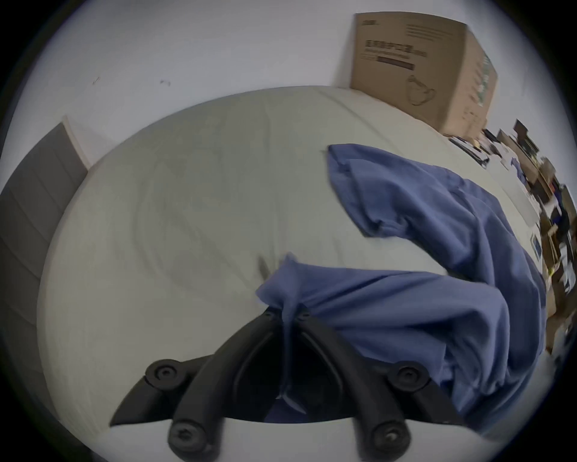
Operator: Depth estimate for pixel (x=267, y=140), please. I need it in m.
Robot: 0.248 meters.
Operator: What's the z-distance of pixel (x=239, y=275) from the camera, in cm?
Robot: Somewhere near 12.6 centimeters.
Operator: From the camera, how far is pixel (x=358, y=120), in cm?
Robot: It's about 31.8 centimeters away.
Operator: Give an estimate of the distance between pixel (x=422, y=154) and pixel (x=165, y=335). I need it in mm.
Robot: It's about 455 millimeters.
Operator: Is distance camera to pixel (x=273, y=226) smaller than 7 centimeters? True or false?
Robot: false
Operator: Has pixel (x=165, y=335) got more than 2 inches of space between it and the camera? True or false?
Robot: true
